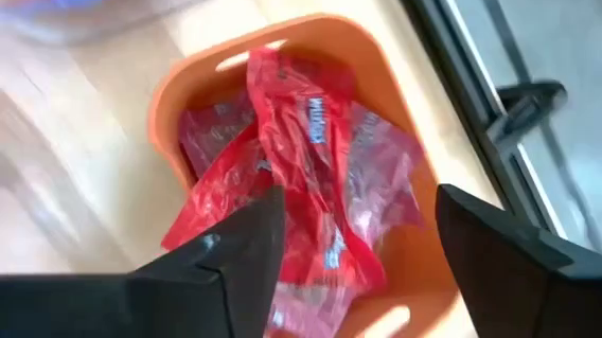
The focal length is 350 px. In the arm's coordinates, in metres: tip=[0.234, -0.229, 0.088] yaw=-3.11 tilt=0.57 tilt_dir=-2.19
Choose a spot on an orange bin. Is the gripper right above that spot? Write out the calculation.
Orange bin: at (170, 94)
Where the gripper would land: (322, 194)
Error right in the image ~ -0.063 m
Error up in the image ~ 0.038 m
Image right, in the arm's axes = (cos(yaw), sin(yaw)) = (cos(-3.11), sin(-3.11)) = (-1.000, -0.032)
Image up, in the arm's axes = (-sin(yaw), cos(yaw)) = (0.032, -1.000)
Move = error right * image right + error up * image up = -0.063 * (-1.000, -0.032) + 0.038 * (0.032, -1.000) = (0.064, -0.036) m
Goal = tip + move = (0.234, -0.229) + (0.064, -0.036) = (0.298, -0.265) m
Distance to move = sqrt(0.064**2 + (-0.036)**2) = 0.073 m
Lined up (within 0.02 m)? 0.073 >= 0.02, so no
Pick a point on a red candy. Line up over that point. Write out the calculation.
Red candy: at (307, 178)
Where the gripper would land: (322, 194)
Error right in the image ~ -0.007 m
Error up in the image ~ 0.006 m
Image right, in the arm's axes = (cos(yaw), sin(yaw)) = (cos(-3.11), sin(-3.11)) = (-1.000, -0.032)
Image up, in the arm's axes = (-sin(yaw), cos(yaw)) = (0.032, -1.000)
Move = error right * image right + error up * image up = -0.007 * (-1.000, -0.032) + 0.006 * (0.032, -1.000) = (0.007, -0.006) m
Goal = tip + move = (0.234, -0.229) + (0.007, -0.006) = (0.241, -0.235) m
Distance to move = sqrt(0.007**2 + (-0.006)**2) = 0.009 m
Lined up already (within 0.02 m)? 0.009 < 0.02, so yes
